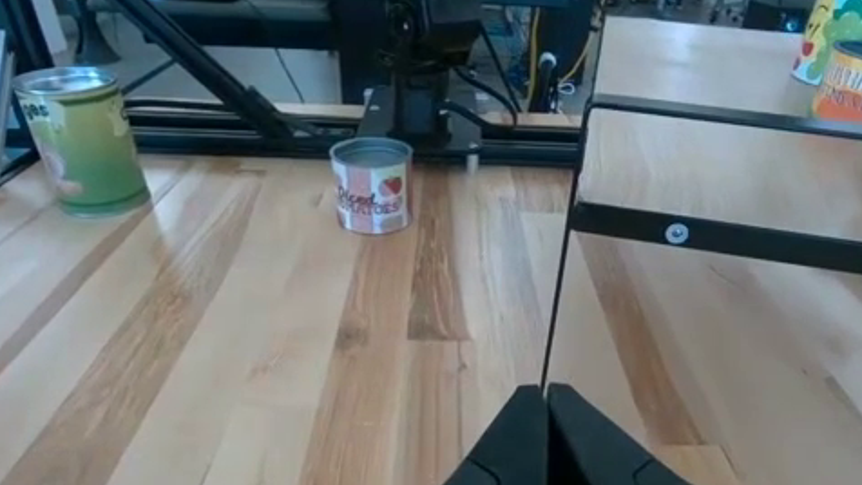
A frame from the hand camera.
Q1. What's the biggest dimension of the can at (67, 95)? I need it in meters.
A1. 0.118

